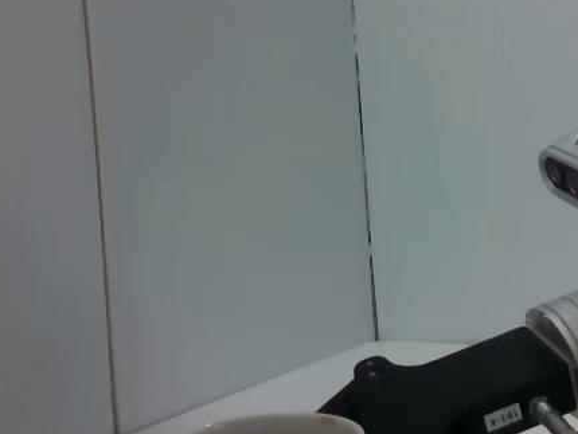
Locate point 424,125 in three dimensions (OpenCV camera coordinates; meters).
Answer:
(0.150, -0.102, 0.911)

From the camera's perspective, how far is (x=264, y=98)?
0.81 m

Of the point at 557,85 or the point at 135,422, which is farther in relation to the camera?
the point at 557,85

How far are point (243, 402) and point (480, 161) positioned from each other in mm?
359

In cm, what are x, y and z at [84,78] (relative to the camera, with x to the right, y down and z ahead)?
(-16.1, -10.9, 63.9)

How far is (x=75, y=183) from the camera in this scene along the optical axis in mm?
631

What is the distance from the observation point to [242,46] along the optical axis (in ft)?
2.59

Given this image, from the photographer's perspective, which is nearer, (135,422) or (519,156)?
(135,422)

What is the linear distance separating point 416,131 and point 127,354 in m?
0.42

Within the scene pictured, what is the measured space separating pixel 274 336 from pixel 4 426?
30.3 cm

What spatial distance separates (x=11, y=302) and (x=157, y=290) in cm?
14.1

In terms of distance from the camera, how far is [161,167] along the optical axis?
70.2 centimetres

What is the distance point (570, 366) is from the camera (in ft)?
1.33

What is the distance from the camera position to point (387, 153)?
94.3 centimetres

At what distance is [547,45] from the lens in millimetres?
818

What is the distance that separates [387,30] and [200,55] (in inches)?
10.81

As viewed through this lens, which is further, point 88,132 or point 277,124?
point 277,124

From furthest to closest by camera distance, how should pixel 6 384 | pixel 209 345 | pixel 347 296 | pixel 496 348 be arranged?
pixel 347 296 > pixel 209 345 > pixel 6 384 > pixel 496 348

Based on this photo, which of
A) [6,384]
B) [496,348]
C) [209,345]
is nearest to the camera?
[496,348]

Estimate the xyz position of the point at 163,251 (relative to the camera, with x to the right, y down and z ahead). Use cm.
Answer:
(-10.8, 3.0, 70.2)

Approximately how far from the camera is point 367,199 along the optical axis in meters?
0.96

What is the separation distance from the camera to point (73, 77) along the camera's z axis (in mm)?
630

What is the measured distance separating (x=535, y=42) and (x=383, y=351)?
361mm
